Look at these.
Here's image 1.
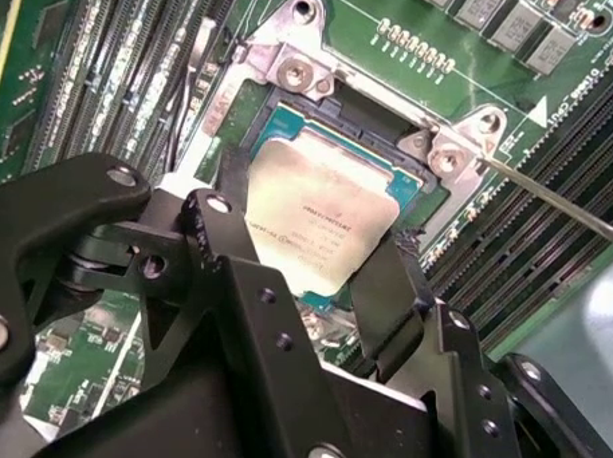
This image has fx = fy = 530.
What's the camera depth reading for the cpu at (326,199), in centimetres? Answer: 14.4 cm
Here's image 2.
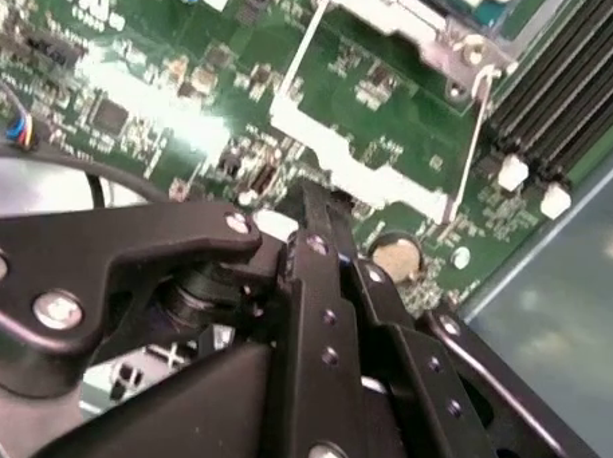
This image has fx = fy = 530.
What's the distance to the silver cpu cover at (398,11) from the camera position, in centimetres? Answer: 17.0 cm
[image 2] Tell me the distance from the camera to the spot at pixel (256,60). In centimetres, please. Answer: 18.4 cm
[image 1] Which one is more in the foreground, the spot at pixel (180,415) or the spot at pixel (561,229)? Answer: the spot at pixel (180,415)
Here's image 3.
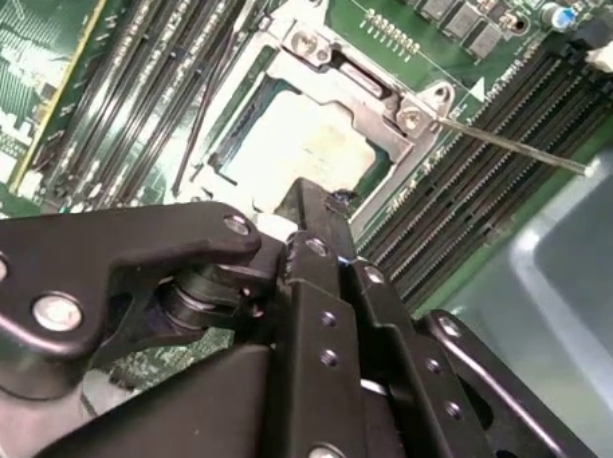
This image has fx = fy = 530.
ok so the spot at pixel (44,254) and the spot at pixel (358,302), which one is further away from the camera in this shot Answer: the spot at pixel (358,302)
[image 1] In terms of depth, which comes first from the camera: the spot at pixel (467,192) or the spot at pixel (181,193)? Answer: the spot at pixel (181,193)
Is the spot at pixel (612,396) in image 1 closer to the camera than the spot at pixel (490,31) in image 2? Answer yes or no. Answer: yes
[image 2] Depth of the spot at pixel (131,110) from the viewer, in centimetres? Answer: 19.0 cm
